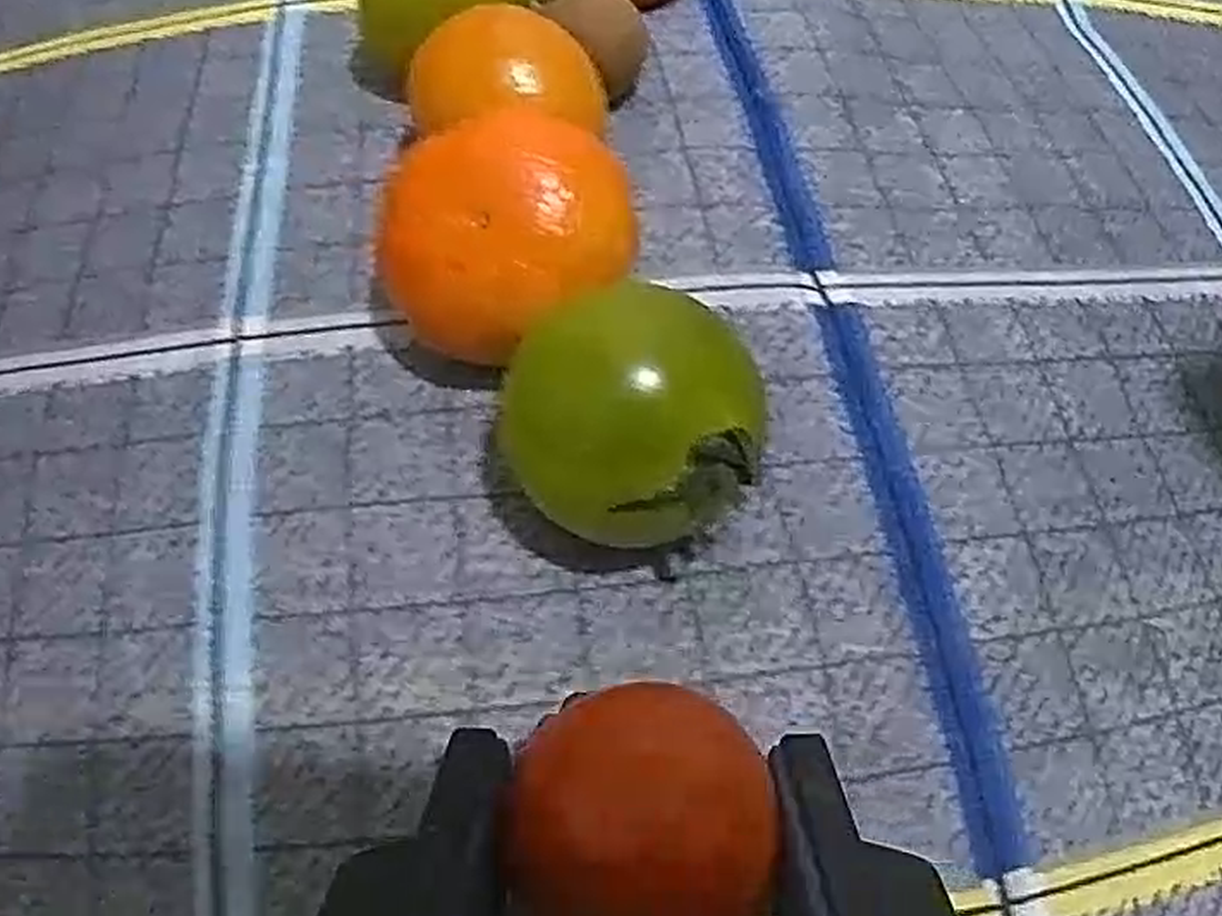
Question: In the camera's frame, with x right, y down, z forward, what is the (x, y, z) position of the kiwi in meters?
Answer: [-0.006, -0.089, 0.195]

